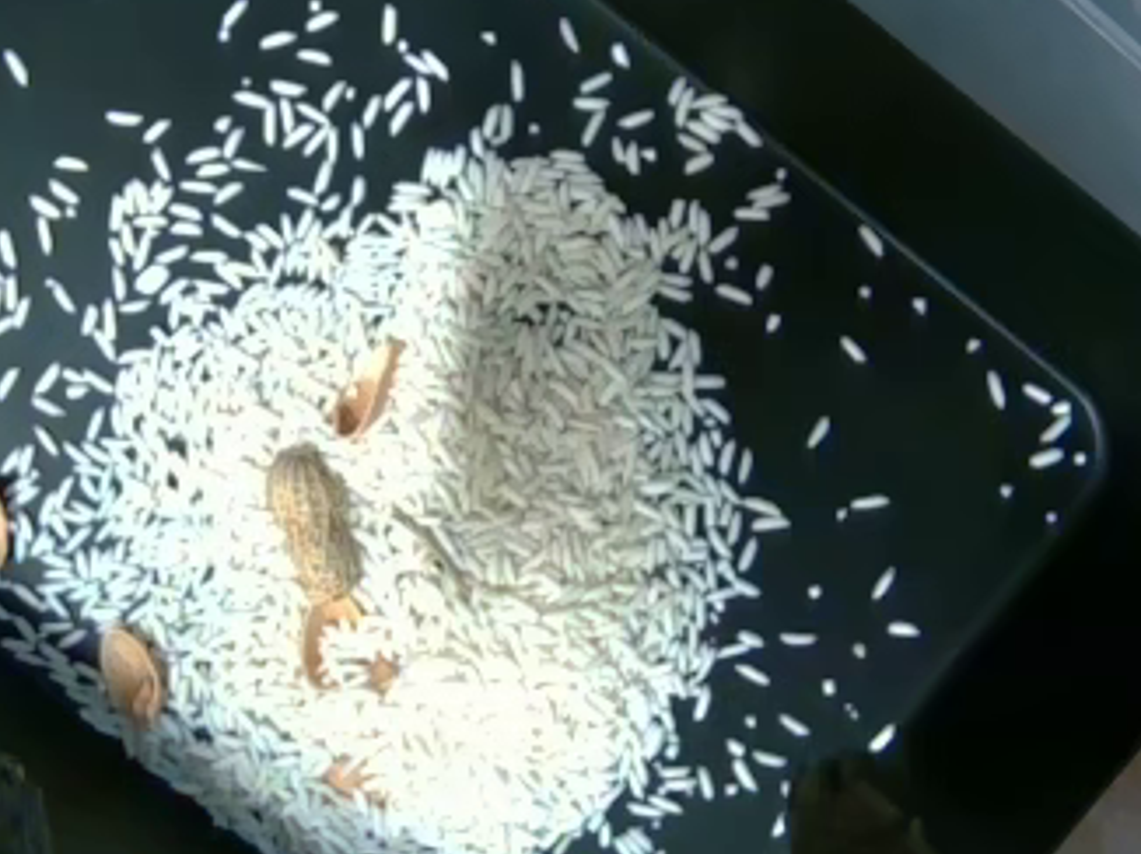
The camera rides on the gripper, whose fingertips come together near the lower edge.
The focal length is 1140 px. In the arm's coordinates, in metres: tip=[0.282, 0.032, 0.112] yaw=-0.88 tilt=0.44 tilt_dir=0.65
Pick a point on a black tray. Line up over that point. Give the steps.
Black tray: at (1079, 642)
Going straight down, the gripper lands at: (389, 584)
Error right in the picture ~ 0.121 m
Error up in the picture ~ -0.008 m
Picture right, in the arm's axes = (cos(yaw), sin(yaw)) = (cos(-0.88), sin(-0.88)) = (0.637, -0.771)
Picture up, in the arm's axes = (-sin(yaw), cos(yaw)) = (0.771, 0.637)
Move = error right * picture right + error up * picture up = 0.121 * (0.637, -0.771) + (-0.008) * (0.771, 0.637) = (0.071, -0.098) m
New position = tip + move = (0.282, 0.032) + (0.071, -0.098) = (0.353, -0.066) m
Length of the move = sqrt(0.071**2 + (-0.098)**2) = 0.121 m
Lined up before moving (within 0.02 m)? 0.121 >= 0.02, so no
